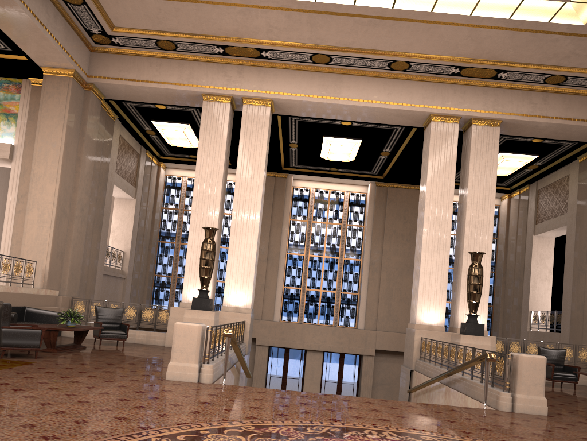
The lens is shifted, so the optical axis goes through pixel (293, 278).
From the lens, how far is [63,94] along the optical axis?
474 inches

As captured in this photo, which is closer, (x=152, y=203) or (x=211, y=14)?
(x=211, y=14)

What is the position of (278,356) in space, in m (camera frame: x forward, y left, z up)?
(19.15, 0.58, -2.96)

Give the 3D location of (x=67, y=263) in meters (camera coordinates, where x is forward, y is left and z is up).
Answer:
(12.48, 5.59, 0.36)

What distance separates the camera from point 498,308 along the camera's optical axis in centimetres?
1927

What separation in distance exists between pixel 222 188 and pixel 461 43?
6.41m

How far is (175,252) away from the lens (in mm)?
19875

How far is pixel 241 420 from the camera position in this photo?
497 cm

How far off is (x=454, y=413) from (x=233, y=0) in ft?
29.4

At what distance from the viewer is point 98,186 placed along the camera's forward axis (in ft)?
46.3

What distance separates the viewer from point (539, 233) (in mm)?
16991

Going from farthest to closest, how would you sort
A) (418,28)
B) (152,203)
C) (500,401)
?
(152,203) > (418,28) > (500,401)

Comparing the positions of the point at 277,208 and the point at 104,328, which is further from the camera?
the point at 277,208

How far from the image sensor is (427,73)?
12415 mm

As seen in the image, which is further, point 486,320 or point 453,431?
point 486,320

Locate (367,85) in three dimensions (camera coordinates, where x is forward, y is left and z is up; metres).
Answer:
(12.59, -1.84, 4.80)

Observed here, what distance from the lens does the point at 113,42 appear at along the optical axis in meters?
12.3

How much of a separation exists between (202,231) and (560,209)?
11.1 m

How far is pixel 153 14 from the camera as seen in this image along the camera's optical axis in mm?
11089

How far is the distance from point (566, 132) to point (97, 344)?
41.4 feet

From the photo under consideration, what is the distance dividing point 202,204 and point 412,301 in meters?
5.86

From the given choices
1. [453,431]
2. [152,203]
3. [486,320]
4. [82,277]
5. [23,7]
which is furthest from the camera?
[152,203]

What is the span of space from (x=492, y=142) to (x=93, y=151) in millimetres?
10260
